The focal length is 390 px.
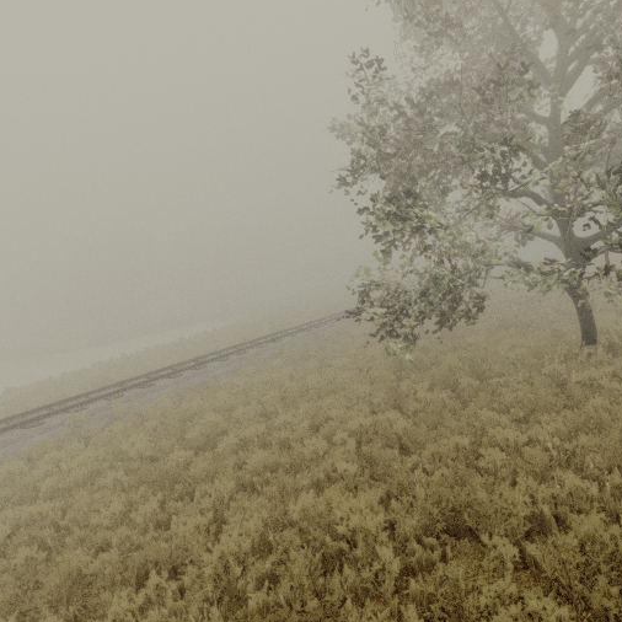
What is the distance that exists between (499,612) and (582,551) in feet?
5.20

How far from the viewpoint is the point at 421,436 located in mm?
7397

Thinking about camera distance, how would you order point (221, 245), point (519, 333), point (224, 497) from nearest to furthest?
point (224, 497)
point (519, 333)
point (221, 245)

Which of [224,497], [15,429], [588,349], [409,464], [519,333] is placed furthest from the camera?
[519,333]

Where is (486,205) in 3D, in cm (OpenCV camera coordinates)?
(392, -234, 834)

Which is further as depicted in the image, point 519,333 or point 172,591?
point 519,333

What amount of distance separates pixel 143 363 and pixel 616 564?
24194mm

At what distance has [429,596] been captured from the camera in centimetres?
410

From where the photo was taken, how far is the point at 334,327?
2415 centimetres

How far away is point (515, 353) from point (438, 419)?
5011 millimetres

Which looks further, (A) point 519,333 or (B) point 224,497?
(A) point 519,333

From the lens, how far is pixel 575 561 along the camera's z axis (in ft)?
12.4

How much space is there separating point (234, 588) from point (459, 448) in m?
4.25

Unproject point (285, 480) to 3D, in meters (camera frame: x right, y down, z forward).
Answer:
(-0.39, 2.84, 6.88)

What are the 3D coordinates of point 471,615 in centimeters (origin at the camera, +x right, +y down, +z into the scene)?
(161, 301, 395)

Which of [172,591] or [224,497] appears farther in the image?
[224,497]

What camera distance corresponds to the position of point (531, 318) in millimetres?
16411

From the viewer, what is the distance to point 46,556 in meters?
6.61

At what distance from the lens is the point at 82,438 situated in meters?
12.6

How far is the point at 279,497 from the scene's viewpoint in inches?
264
